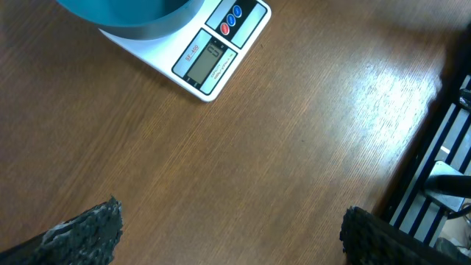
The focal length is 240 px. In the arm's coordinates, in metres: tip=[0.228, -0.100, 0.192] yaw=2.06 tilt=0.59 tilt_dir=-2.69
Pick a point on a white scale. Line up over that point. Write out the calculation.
White scale: at (196, 55)
Going straight down, the gripper lands at: (230, 182)
Gap right in the picture ≈ -0.044 m
Gap up in the picture ≈ 0.155 m
Picture right, in the arm's axes = (cos(yaw), sin(yaw)) = (cos(2.06), sin(2.06)) = (-0.470, 0.883)
Picture up, in the arm's axes = (-sin(yaw), cos(yaw)) = (-0.883, -0.470)
Move = gap right × picture right + gap up × picture up = -0.044 × (-0.470, 0.883) + 0.155 × (-0.883, -0.470) = (-0.116, -0.112) m
New position = tip + move = (0.228, -0.100) + (-0.116, -0.112) = (0.112, -0.212) m
Distance to move = √((-0.116)² + (-0.112)²) = 0.161 m
Lined up to begin with (within 0.02 m)? 0.161 ≥ 0.02, so no
